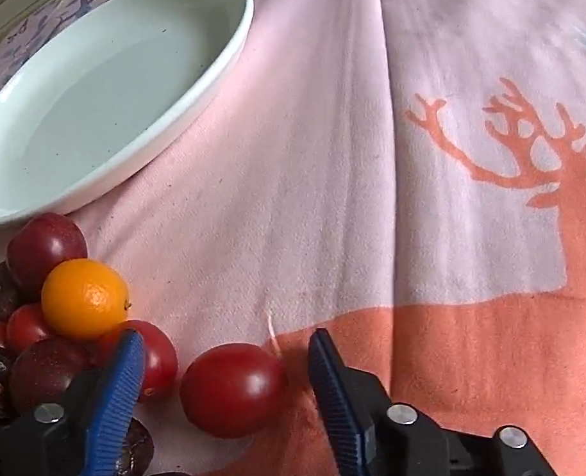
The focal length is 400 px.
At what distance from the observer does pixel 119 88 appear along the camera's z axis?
0.828 ft

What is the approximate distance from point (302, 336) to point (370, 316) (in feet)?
0.079

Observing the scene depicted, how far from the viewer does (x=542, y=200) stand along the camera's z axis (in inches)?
5.10

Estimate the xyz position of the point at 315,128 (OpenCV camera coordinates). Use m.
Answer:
(0.011, -0.051, 0.180)

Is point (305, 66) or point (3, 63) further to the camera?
point (3, 63)

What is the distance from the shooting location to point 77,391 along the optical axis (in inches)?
3.16

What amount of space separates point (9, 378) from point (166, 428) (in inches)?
2.90

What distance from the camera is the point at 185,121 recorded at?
0.179 metres

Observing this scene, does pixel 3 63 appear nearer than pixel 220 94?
No

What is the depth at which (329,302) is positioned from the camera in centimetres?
13.6

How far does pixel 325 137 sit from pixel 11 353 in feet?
0.568

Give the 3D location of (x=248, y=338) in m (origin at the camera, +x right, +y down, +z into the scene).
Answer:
(-0.015, 0.036, 0.136)

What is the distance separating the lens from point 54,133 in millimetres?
253

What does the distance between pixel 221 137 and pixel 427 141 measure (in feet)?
0.339

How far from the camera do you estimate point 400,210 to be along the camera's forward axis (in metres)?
0.146

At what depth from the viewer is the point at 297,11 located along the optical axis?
9.64 inches

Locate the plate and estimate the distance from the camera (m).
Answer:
(97, 104), 0.253 m

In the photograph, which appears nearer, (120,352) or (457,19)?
(120,352)
